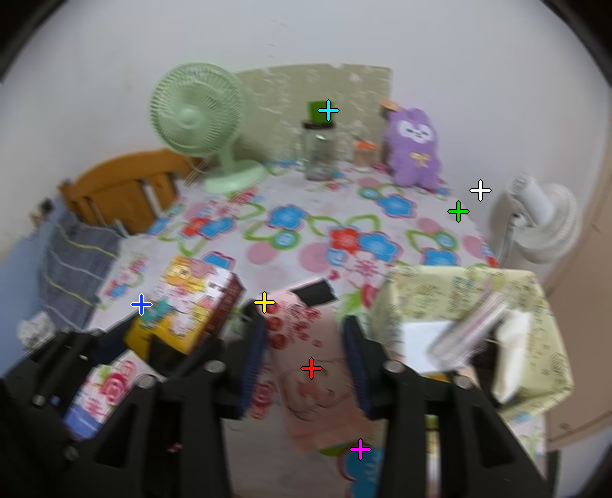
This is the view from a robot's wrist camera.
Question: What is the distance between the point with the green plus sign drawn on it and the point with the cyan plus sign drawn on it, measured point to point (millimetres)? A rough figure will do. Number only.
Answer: 351

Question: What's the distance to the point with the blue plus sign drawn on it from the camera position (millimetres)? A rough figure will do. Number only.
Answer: 307

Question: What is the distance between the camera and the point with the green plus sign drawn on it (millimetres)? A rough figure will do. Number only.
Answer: 425

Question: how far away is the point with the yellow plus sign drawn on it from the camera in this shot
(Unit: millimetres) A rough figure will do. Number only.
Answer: 134

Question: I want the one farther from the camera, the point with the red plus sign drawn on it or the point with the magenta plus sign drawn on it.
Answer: point with the magenta plus sign drawn on it

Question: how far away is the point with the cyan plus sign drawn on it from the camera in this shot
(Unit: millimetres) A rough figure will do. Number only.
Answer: 422

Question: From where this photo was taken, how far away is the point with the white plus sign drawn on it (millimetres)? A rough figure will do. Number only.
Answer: 598

